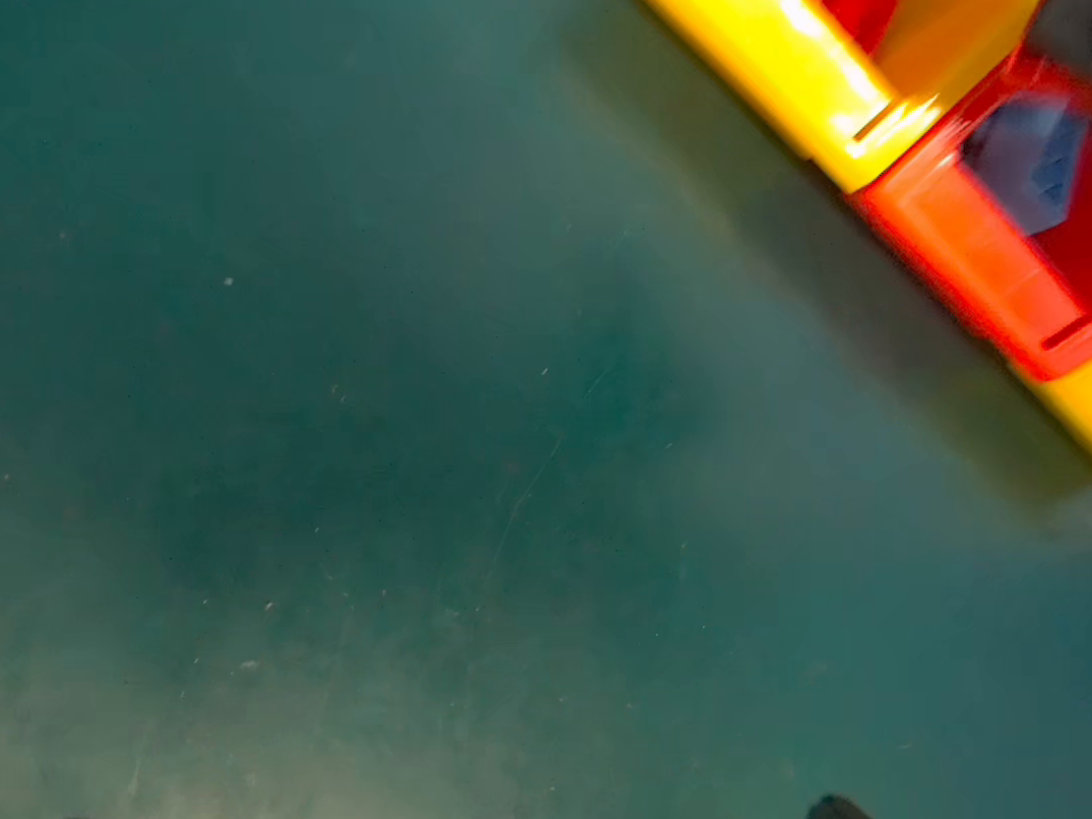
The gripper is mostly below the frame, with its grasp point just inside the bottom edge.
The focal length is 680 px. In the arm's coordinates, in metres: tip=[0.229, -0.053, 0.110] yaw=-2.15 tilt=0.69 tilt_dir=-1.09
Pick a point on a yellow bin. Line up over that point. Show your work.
Yellow bin: at (849, 105)
Going straight down, the gripper lands at: (300, 661)
Error right in the picture ≈ 0.184 m
Error up in the picture ≈ 0.170 m
Picture right, in the arm's axes = (cos(yaw), sin(yaw)) = (cos(-2.15), sin(-2.15)) = (-0.547, -0.837)
Picture up, in the arm's axes = (-sin(yaw), cos(yaw)) = (0.837, -0.547)
Move = error right × picture right + error up × picture up = 0.184 × (-0.547, -0.837) + 0.170 × (0.837, -0.547) = (0.042, -0.247) m
Target = tip + move = (0.229, -0.053) + (0.042, -0.247) = (0.271, -0.300) m
Length of the move = √(0.042² + (-0.247)²) = 0.251 m
Lined up to begin with (within 0.02 m)? 0.251 ≥ 0.02, so no
